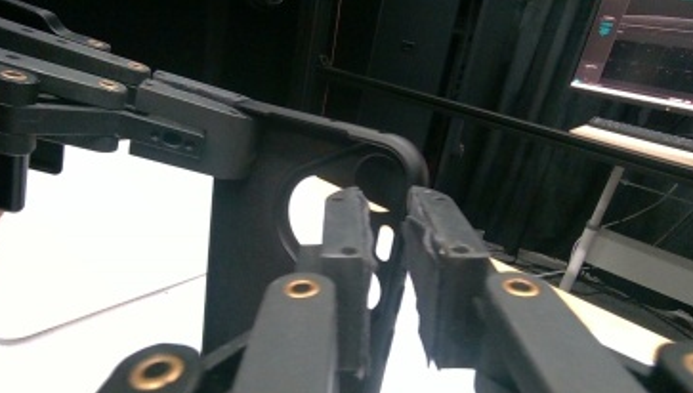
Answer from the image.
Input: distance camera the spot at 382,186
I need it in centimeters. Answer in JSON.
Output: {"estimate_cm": 13.5}
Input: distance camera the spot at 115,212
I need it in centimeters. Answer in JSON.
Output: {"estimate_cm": 42.1}
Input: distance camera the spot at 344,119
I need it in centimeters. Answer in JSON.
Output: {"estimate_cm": 164.4}
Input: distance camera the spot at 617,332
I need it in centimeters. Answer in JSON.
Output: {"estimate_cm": 42.1}
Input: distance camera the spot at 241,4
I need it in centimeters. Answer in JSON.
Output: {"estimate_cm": 129.8}
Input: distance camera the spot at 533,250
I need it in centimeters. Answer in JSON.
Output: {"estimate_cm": 212.4}
